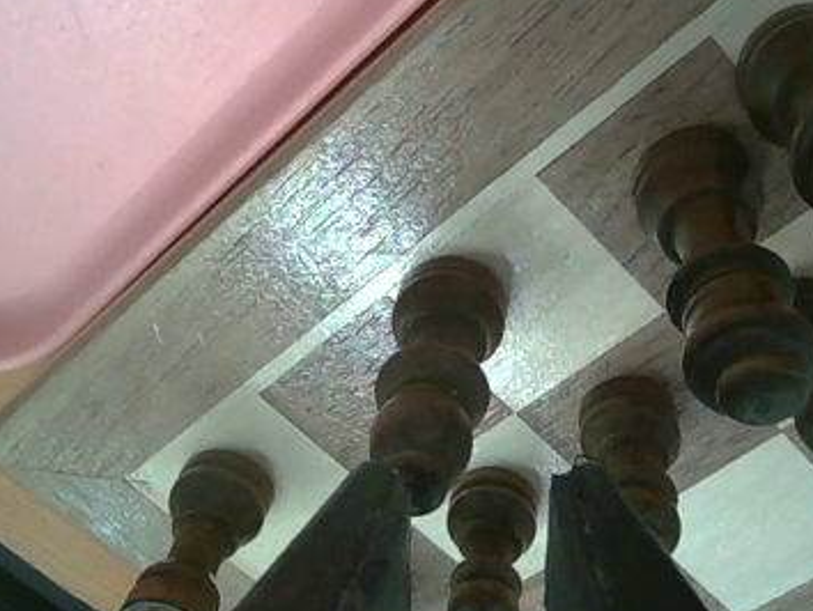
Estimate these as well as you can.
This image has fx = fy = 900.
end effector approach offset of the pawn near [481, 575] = 0.026 m
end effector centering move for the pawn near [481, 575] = 0.001 m left, 0.039 m down
